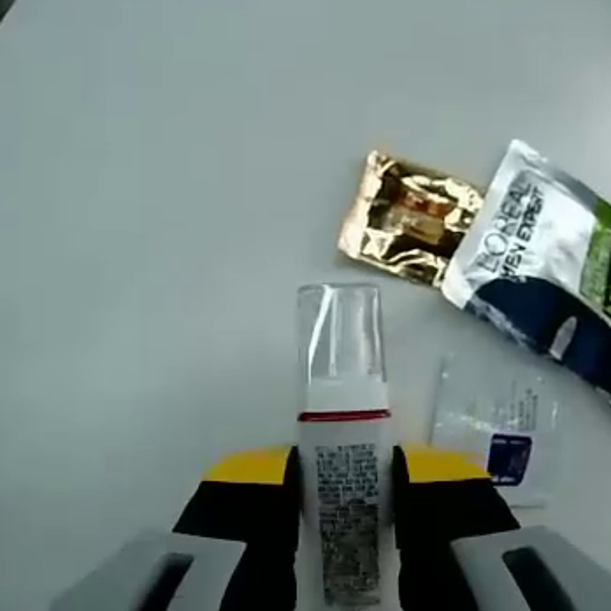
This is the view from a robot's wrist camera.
Say the gold sachet located at x=411, y=215 is blown rightward. Does it drift toward the edge or the middle of the image? The edge
To set a cup down right next to the gold sachet located at x=411, y=215, which side of the image should it go on, right or left? Right
